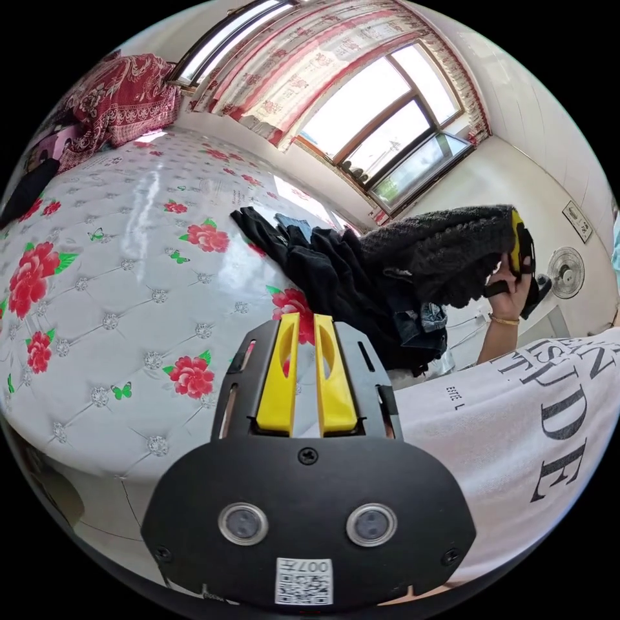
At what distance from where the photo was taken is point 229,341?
312 millimetres

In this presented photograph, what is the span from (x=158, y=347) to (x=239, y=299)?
204mm

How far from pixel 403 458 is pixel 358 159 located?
2.409 m

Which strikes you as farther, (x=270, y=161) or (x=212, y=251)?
(x=270, y=161)

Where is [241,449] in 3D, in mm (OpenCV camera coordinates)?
(-23, 43, 46)

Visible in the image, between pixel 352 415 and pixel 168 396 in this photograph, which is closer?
pixel 352 415

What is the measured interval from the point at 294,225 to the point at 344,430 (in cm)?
89.2

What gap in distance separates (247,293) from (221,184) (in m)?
0.637

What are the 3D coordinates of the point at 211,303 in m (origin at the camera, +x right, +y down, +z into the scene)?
(-0.209, -0.024, 0.337)

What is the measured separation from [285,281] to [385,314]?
0.345 metres

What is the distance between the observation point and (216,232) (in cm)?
45.8

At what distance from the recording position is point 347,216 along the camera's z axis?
1929 mm

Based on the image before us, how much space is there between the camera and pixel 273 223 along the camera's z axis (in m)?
0.707

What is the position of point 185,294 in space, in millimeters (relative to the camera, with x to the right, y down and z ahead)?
(-255, -41, 306)

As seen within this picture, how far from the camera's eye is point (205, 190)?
532mm

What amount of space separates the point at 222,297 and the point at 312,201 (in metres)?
1.373

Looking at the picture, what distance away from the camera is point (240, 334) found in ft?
1.113

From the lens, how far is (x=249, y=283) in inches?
17.22

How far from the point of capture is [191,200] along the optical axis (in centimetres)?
45.6

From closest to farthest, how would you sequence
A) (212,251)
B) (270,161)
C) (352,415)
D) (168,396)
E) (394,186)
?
(352,415)
(168,396)
(212,251)
(270,161)
(394,186)

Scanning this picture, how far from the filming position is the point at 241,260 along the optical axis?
1.520ft

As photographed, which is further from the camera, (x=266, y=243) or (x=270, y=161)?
(x=270, y=161)

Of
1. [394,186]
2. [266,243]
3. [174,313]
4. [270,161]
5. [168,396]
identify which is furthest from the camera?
[394,186]
